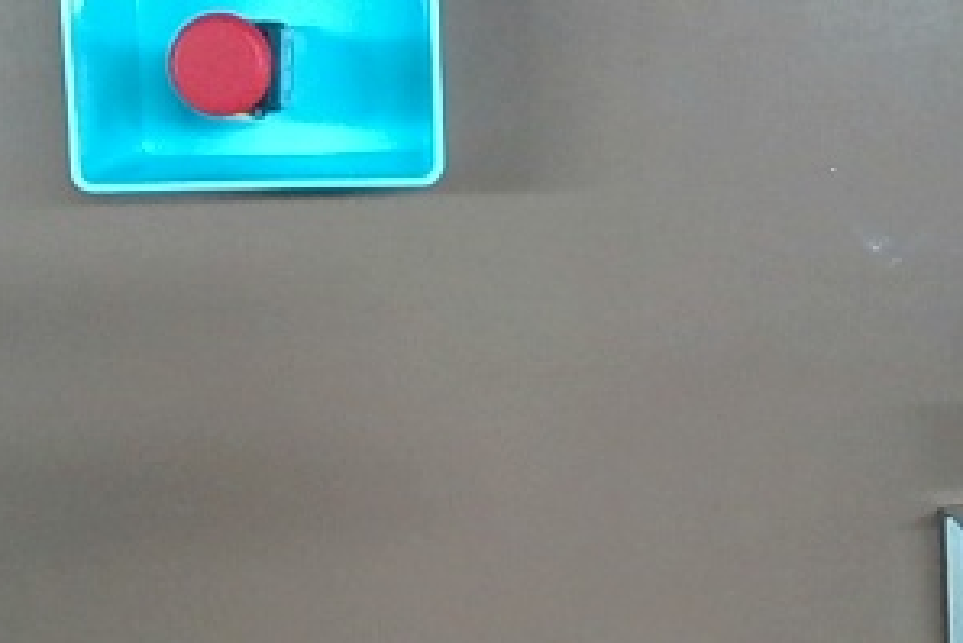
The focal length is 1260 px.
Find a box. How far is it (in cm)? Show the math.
Location: (389, 8)
Endpoints: (61, 50), (439, 41)
Size in the image = √((439 − 61)² + (50 − 41)²) = 378 px
Actual size ≈ 15.7 cm
Distance = focal length × actual size ÷ size in the image = 1260 × 15.7 ÷ 378 = 52.3 cm
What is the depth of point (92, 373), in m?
0.563
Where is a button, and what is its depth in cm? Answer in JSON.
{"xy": [221, 66], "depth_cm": 46.8}
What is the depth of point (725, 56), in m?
0.539
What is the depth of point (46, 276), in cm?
55.8
